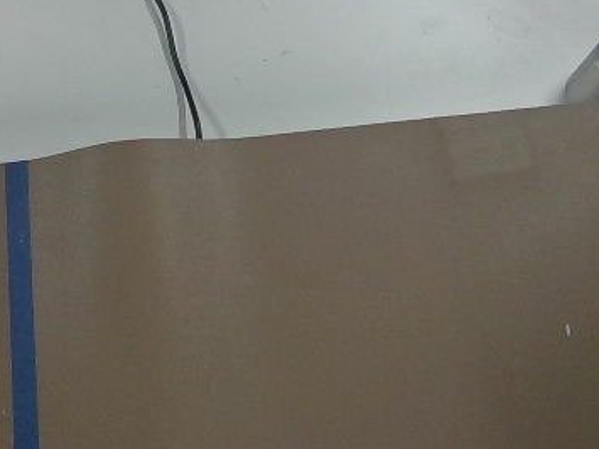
1. Looking at this photo, what's the depth of the spot at pixel (191, 348)? No need to be exact.
approx. 34 cm
2. I want to know how far the spot at pixel (270, 188) is from the camera. No need to be exact.
approx. 36 cm
3. The spot at pixel (523, 139) is how far from the camera? No need to be exact.
approx. 38 cm
4. Looking at this photo, what's the depth of the spot at pixel (299, 159)? No need to be exact.
approx. 37 cm
5. Looking from the camera, how much further away is the spot at pixel (351, 26) than the spot at pixel (29, 387)? No need to be exact.
approx. 18 cm
6. Camera distance of the spot at pixel (383, 189)? No need to be exact.
approx. 37 cm
